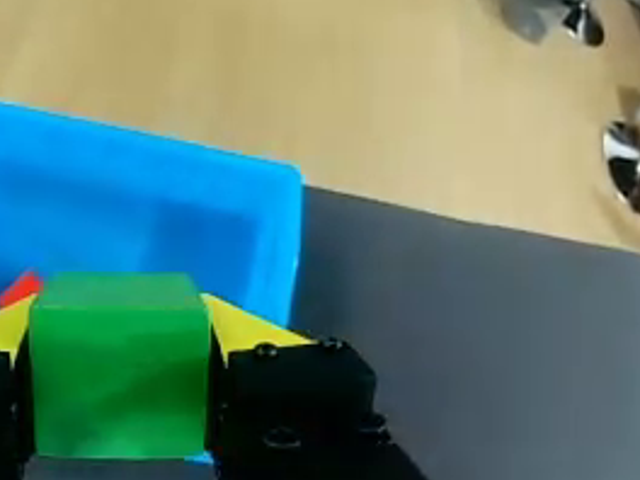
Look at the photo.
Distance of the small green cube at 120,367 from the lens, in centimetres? 9.2cm
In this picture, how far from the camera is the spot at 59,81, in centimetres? 109.0cm
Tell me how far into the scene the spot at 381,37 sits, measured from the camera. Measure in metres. 1.447m
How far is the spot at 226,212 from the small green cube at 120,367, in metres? 0.257m
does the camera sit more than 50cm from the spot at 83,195 no
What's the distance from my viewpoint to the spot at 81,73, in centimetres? 111.3cm
